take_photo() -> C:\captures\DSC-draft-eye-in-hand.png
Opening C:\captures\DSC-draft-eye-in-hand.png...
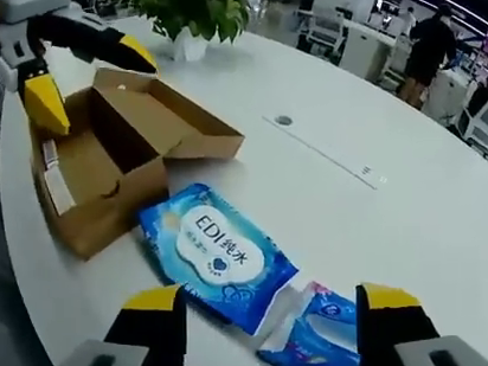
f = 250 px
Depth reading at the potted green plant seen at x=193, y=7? The potted green plant seen at x=193, y=7 sits about 578 mm away.
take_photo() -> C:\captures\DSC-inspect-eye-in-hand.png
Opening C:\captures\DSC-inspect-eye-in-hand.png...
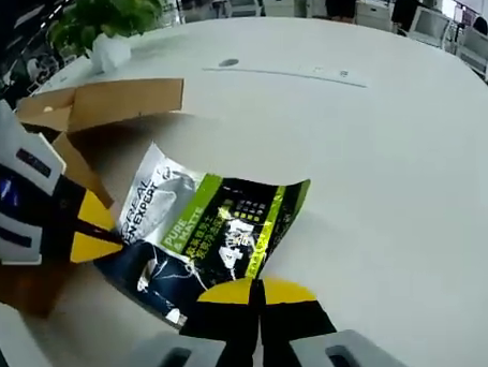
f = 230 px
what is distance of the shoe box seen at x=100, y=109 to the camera Somewhere near 154 mm.
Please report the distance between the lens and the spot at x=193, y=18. It's roughly 4042 mm from the lens.
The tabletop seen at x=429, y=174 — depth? Roughly 169 mm.
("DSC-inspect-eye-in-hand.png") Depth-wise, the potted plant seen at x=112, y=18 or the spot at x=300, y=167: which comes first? Looks like the spot at x=300, y=167.
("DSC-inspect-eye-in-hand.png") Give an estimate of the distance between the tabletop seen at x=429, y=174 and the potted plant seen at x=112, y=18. approx 747 mm
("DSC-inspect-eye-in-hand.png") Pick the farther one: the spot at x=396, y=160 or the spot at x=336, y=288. The spot at x=396, y=160 lies farther out.
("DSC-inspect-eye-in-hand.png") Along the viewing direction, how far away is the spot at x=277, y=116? Roughly 251 mm.
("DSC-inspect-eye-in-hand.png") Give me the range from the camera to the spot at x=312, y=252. Around 145 mm.
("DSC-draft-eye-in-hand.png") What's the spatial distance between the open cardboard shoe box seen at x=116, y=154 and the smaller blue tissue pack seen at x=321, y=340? Around 414 mm, point to point.
